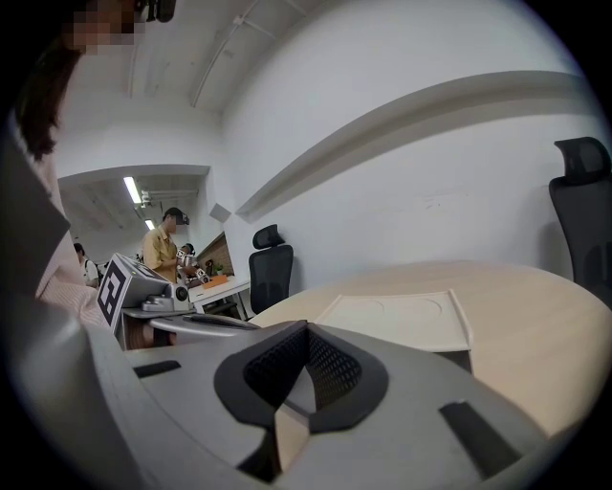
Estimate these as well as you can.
> Check whether the distance from the camera to the surface at (404, 342) exceeds 0.3 m.
A: Yes B: No
B
> Work out how far the white lid at (398, 318) is from the camera's viewpoint.
A: 0.207 m B: 0.384 m C: 0.715 m
A
> Is the distance from the camera to the surface at (356, 284) greater than the distance to the surface at (263, 256)?
A: Yes B: No
B
> Depth to the surface at (203, 297), please.
A: 0.464 m B: 0.974 m
B
> Depth to the surface at (294, 113), please.
A: 0.156 m B: 0.736 m C: 0.339 m
B
> What's the depth of the surface at (267, 147) in this frame?
A: 0.945 m B: 0.519 m C: 0.285 m
A
> how far is the white lid at (398, 318) from the surface at (314, 138) in real life
A: 1.333 m B: 0.871 m
B
